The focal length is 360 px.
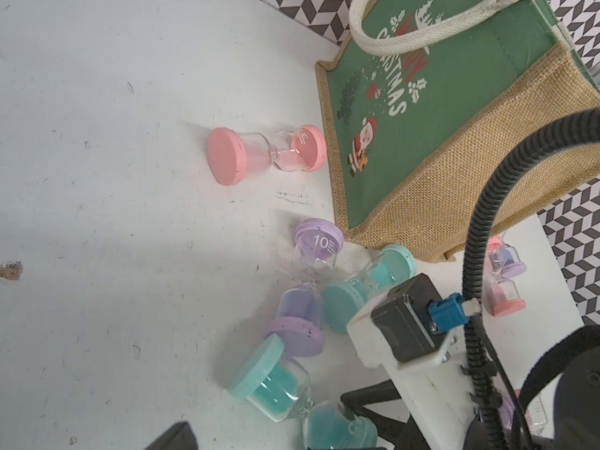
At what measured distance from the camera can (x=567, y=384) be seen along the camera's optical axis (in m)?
0.119

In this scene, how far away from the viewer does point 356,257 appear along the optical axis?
36.7 centimetres

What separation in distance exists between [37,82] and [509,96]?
1.086 ft

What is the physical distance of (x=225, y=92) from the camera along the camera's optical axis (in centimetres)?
36.4

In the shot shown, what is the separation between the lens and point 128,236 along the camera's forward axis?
0.261 meters

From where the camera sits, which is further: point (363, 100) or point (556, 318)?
point (556, 318)

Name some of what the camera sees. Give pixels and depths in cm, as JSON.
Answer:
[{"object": "small brown chip", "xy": [10, 271], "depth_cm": 22.3}]

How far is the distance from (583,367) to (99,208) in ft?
0.916

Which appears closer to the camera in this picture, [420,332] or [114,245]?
[420,332]

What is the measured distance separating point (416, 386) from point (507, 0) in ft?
0.808

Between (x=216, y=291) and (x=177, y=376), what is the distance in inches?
2.29

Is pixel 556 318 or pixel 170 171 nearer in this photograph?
pixel 170 171

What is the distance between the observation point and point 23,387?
0.674 feet

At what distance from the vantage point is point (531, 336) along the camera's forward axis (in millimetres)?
482

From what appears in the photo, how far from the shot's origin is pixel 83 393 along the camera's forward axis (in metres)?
0.215

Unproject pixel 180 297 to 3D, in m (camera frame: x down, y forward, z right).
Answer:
(0.046, 0.261, -0.080)

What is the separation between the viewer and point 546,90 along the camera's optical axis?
0.228 m

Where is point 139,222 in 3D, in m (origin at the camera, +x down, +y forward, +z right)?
(-0.002, 0.268, -0.110)
